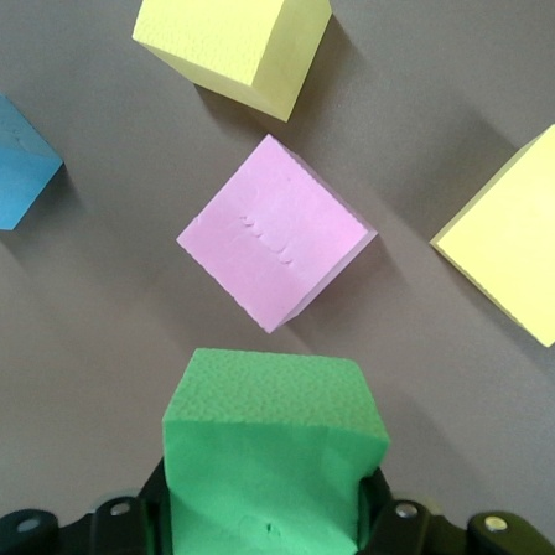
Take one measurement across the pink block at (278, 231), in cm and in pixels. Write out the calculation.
Physical span ≈ 6.3 cm
Opposite edges: (224, 289), (323, 183)
Span in the image = √((323 - 224)² + (289 - 183)²) = 145 px
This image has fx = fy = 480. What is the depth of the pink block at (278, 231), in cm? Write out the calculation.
Distance from the camera = focal length · physical span / span in the image = 480 · 6.3 / 145 = 20.9 cm
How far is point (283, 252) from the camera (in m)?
0.21
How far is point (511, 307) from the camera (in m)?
0.19
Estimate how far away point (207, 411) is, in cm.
12.8
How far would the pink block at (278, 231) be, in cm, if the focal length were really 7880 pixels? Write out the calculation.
Distance from the camera = focal length · physical span / span in the image = 7880 · 6.3 / 145 = 342.4 cm
